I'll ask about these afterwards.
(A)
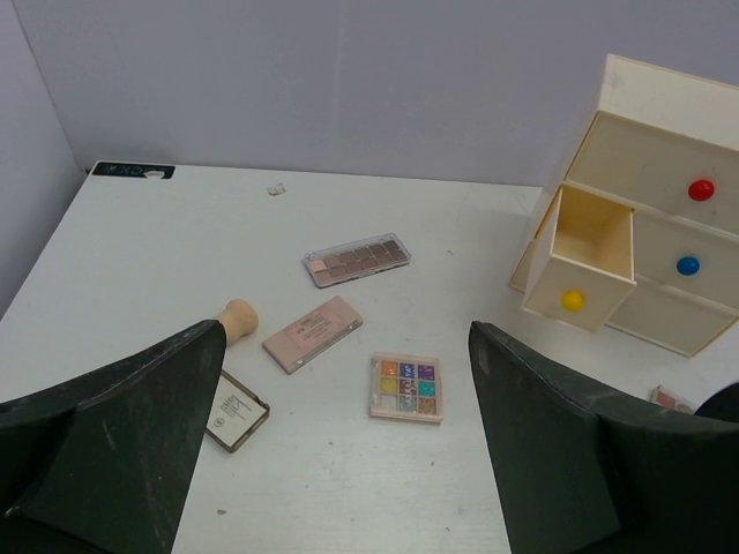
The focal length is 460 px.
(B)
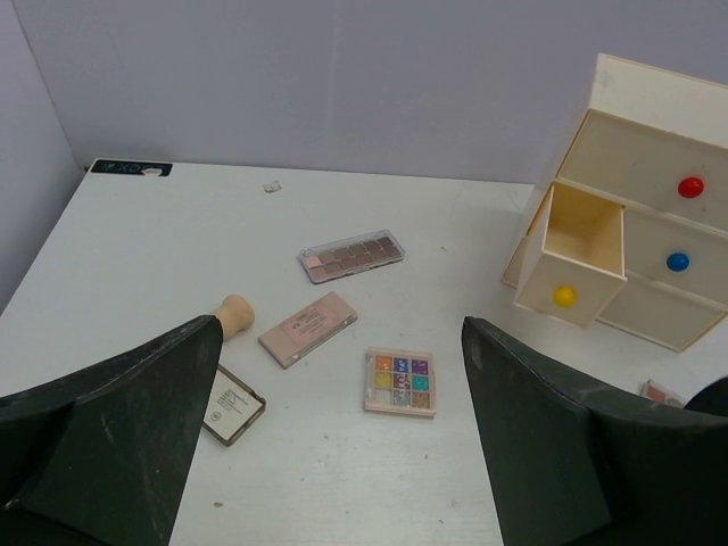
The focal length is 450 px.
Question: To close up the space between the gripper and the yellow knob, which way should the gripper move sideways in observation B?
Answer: right

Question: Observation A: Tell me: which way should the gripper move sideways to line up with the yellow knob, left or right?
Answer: right

